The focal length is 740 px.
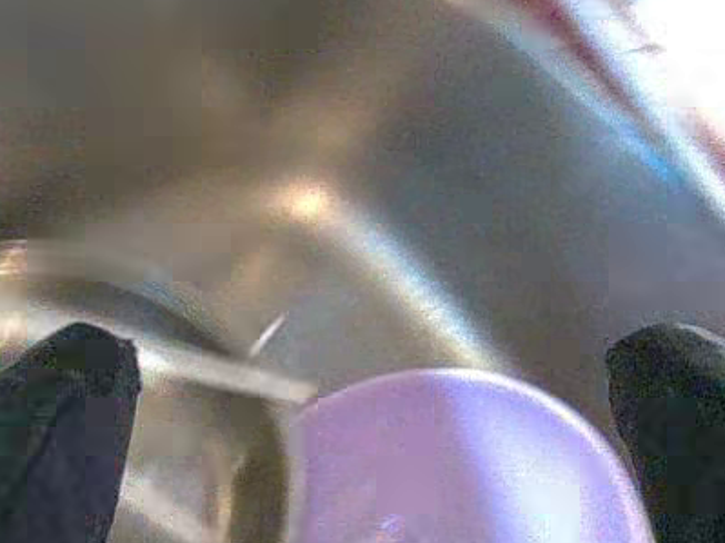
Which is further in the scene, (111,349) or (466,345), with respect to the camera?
(466,345)

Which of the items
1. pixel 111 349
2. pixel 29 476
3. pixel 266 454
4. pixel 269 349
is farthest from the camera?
pixel 269 349

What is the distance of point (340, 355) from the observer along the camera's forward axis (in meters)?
0.330

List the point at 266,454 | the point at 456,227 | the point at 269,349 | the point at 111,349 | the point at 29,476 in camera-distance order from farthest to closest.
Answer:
the point at 456,227
the point at 269,349
the point at 266,454
the point at 111,349
the point at 29,476

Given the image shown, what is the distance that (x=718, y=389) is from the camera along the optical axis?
0.254ft

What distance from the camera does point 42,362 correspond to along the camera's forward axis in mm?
78

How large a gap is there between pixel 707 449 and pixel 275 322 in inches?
10.11

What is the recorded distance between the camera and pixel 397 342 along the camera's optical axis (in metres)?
0.350

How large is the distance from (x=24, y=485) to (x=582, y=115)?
29.2 cm

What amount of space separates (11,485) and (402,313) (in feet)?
0.991

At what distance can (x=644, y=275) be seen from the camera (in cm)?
31.5

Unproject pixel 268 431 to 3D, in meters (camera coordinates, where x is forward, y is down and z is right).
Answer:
(0.247, 0.055, -0.032)

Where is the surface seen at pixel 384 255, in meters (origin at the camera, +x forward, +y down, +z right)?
(0.362, -0.008, 0.011)

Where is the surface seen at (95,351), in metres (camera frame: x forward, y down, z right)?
(0.085, 0.010, -0.032)

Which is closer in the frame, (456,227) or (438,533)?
(438,533)

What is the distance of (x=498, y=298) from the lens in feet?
1.155

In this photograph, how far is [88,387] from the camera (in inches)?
3.01

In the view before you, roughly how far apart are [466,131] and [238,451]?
0.178m

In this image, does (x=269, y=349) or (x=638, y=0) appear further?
(x=638, y=0)

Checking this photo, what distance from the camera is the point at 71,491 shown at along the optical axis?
71mm

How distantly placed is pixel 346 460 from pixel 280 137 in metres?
0.150

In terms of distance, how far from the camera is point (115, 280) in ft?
0.852

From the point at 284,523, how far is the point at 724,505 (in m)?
0.176
